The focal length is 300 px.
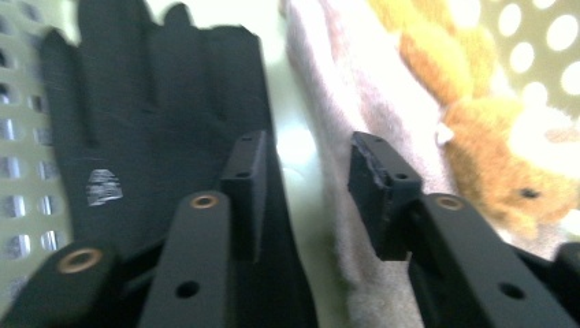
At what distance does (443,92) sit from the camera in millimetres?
115

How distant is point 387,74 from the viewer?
0.389 feet

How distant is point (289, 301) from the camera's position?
0.398 feet

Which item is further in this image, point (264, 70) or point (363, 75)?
point (264, 70)

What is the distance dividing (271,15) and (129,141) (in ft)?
0.294

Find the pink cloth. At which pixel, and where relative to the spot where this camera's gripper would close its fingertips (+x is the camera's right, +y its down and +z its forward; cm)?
[356, 116], offset (1.4, -1.9, -0.3)

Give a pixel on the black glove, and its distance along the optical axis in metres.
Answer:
(157,123), 0.132 metres

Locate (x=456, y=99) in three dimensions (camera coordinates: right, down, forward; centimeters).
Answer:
(6.4, -2.5, 11.3)

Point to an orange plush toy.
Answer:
(493,164)

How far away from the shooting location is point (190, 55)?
0.132 meters

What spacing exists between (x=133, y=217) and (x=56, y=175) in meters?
0.042

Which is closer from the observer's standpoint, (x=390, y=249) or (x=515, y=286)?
(x=515, y=286)

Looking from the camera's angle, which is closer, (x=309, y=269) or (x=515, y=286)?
(x=515, y=286)

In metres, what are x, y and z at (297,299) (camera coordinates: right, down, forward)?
(0.003, 0.056, 0.122)

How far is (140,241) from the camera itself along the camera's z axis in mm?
118

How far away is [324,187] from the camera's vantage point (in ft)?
0.439

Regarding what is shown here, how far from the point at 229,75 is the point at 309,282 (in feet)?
0.319

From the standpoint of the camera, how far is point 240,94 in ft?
0.426

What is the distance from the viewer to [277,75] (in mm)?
141

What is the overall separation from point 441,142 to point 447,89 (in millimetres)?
27
